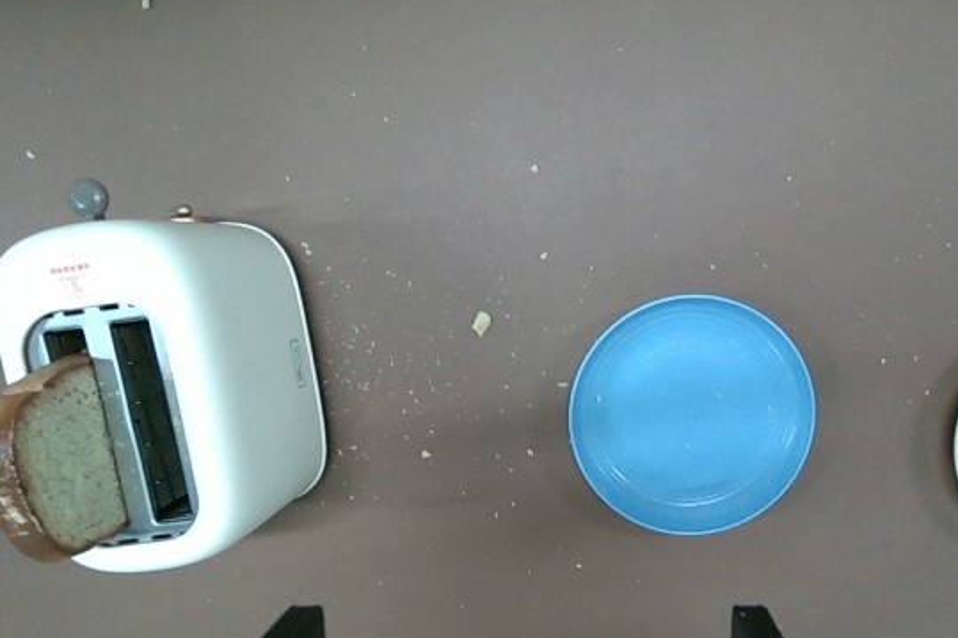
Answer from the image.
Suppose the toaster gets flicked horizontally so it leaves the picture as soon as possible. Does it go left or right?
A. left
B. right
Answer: A
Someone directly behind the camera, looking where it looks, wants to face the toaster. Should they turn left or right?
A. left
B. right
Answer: A
